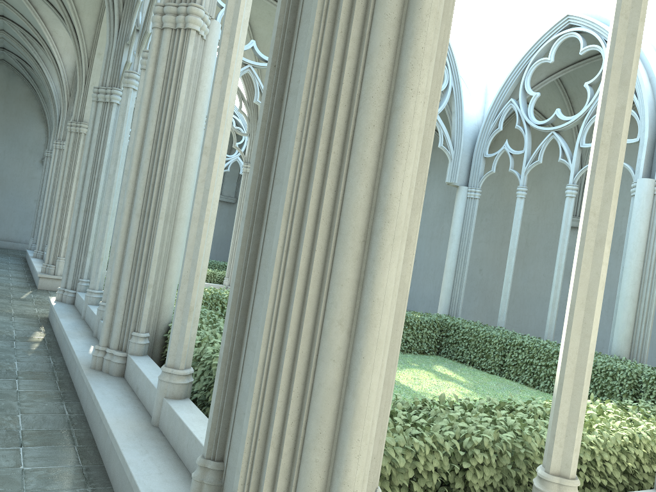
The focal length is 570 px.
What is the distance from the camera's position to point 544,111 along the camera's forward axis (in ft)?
54.0

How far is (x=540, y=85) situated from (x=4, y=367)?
12609 mm

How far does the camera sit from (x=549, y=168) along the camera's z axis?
56.4 feet

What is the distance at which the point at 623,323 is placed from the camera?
9.84 metres

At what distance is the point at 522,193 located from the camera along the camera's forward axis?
494 inches

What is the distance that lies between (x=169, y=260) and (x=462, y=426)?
343cm

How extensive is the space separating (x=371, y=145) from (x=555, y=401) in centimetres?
201

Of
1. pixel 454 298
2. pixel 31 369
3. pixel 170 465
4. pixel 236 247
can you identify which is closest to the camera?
pixel 170 465

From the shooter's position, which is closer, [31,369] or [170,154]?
[170,154]

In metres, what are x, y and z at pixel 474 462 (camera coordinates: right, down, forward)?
(0.87, 1.29, 3.39)

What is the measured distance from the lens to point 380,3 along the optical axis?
7.48 feet

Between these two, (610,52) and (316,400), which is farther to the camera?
(610,52)

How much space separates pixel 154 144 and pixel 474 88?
448 inches

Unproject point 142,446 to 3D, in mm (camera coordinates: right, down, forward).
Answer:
(-1253, 1356, 3837)

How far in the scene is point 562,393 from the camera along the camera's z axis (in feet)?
10.7

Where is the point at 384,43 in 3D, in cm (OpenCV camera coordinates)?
(23, -81, 227)

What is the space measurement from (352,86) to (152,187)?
148 inches

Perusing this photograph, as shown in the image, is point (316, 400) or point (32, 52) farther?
point (32, 52)

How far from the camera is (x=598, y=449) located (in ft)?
13.0

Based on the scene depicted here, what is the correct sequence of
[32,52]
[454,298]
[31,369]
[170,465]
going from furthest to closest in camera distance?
1. [32,52]
2. [454,298]
3. [31,369]
4. [170,465]

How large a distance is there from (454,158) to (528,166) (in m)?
1.79

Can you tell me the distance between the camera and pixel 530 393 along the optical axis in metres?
9.78

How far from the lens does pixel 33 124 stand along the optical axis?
2447cm
